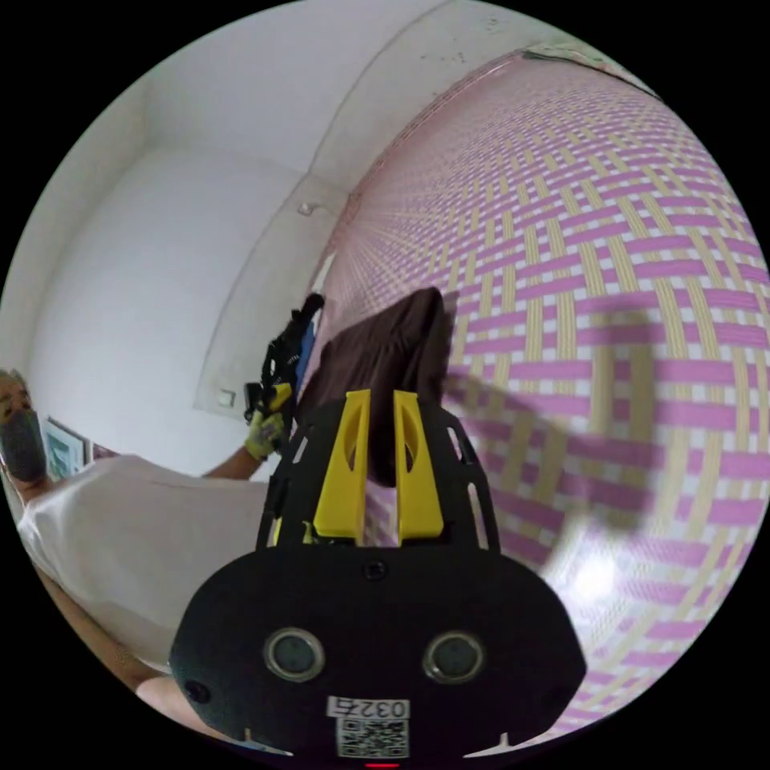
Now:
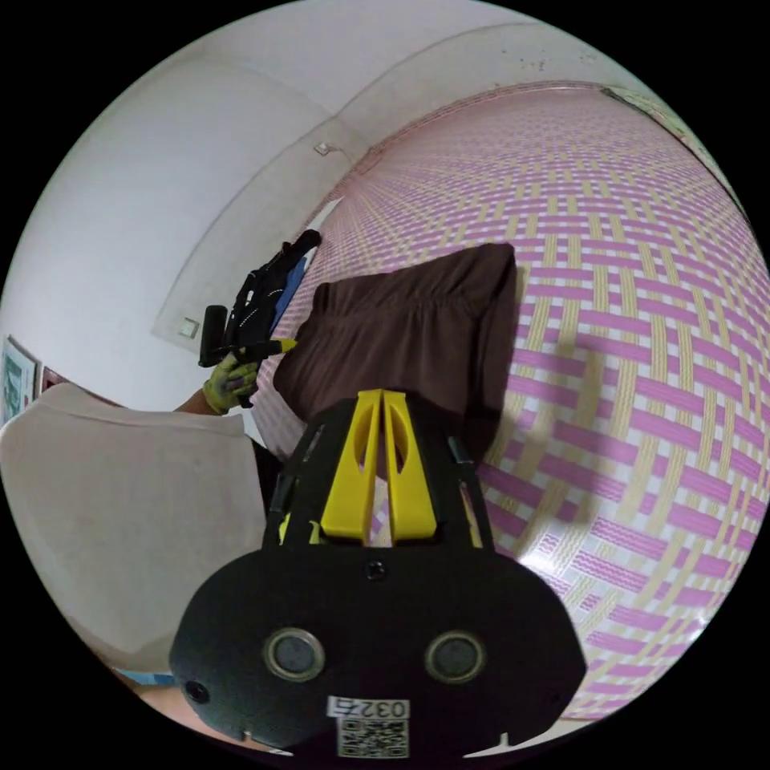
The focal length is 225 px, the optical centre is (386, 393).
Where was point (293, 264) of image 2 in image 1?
[304, 329]
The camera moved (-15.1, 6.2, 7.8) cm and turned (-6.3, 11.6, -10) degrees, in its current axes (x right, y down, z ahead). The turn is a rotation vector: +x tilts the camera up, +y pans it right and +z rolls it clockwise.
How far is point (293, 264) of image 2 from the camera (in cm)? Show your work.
Match in image 1: (304, 329)
Lens distortion: too large to triangulate
Depth ≈ 95.8 cm
